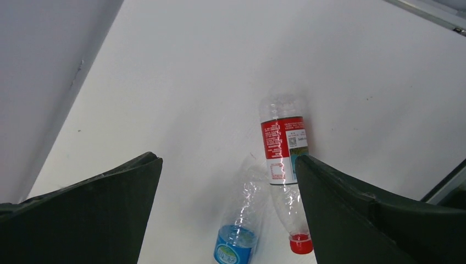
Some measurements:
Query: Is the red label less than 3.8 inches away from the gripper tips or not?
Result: No
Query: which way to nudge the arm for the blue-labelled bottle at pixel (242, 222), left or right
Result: Right
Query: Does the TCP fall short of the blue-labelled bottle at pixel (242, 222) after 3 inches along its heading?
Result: No
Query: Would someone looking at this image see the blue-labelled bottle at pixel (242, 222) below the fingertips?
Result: Yes
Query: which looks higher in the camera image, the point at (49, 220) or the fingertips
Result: The fingertips
